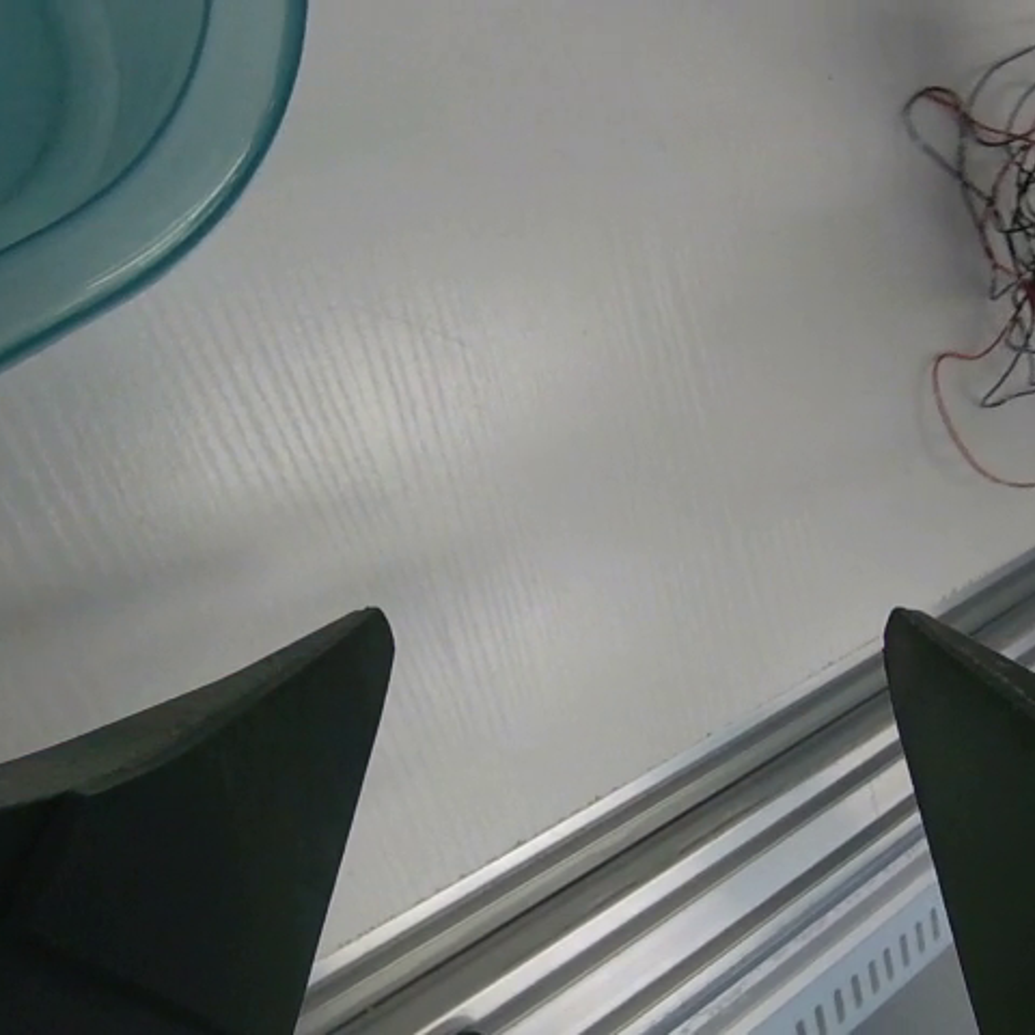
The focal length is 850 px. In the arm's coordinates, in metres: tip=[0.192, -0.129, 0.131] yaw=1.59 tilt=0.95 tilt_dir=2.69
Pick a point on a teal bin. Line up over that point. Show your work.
Teal bin: pixel (113, 123)
Spot straight below the gripper: (387, 565)
Offset right in the image ≈ -0.068 m
Offset up in the image ≈ 0.111 m
Image right, in the arm's axes = (cos(yaw), sin(yaw)) = (cos(1.59), sin(1.59)) = (-0.019, 1.000)
Image up, in the arm's axes = (-sin(yaw), cos(yaw)) = (-1.000, -0.019)
Move = offset right × image right + offset up × image up = -0.068 × (-0.019, 1.000) + 0.111 × (-1.000, -0.019) = (-0.110, -0.070) m
New position = tip + move = (0.192, -0.129) + (-0.110, -0.070) = (0.082, -0.199) m
Distance to move = √((-0.110)² + (-0.070)²) = 0.130 m
Lined up before moving (within 0.02 m)? 0.130 ≥ 0.02, so no
